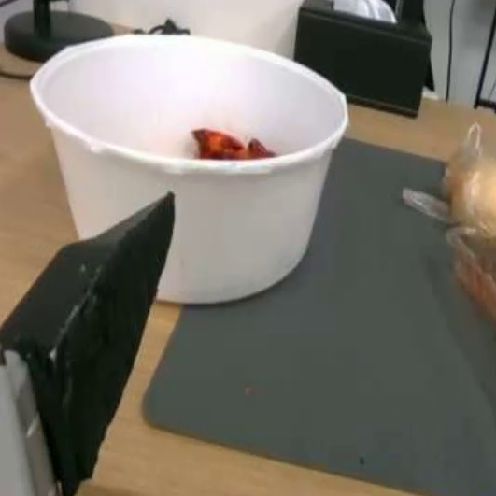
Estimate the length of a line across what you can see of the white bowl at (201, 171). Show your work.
Real span ~ 18.0 cm
Edges: (45, 120), (317, 209)
Span in the image = sqrt((317 - 45)**2 + (209 - 120)**2) = 286 px
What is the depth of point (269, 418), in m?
0.26
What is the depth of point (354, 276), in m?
0.37
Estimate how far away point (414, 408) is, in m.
0.28
